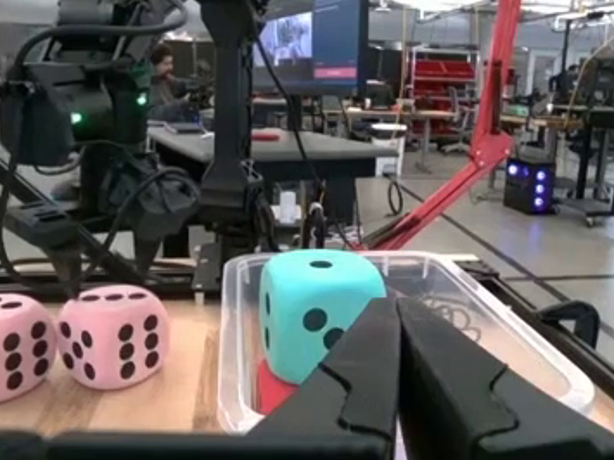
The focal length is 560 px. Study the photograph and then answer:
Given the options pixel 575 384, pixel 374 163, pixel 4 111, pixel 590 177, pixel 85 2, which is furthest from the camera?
pixel 590 177

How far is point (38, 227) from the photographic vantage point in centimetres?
46.7

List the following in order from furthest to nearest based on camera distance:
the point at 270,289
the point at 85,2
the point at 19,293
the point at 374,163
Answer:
the point at 374,163, the point at 19,293, the point at 85,2, the point at 270,289

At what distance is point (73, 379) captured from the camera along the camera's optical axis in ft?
1.862

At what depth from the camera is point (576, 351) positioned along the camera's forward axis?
23.86 inches

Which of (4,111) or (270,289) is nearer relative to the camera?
(270,289)

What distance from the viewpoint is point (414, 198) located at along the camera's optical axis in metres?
4.703

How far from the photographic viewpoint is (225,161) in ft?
2.389

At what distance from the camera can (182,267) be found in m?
0.851

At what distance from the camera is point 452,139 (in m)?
5.980

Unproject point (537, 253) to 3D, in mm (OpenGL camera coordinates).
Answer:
(1565, -159, -3738)

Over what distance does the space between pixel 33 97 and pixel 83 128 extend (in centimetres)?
4.2

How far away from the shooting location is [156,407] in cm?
52.5

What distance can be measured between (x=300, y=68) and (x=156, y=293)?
0.618 metres

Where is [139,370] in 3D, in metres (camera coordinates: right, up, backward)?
(-0.161, -0.136, -0.557)

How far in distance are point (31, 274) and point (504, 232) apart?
386.6 centimetres

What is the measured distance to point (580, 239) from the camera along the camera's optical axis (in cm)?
400.8

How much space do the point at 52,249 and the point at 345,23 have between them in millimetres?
742

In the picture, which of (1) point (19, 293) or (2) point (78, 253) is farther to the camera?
(1) point (19, 293)

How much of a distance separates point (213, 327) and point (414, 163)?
525.0 cm

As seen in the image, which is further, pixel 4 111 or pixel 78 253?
pixel 78 253

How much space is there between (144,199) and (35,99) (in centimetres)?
12.0

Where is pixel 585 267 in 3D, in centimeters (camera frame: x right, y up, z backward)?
(177.2, -23.7, -347.6)
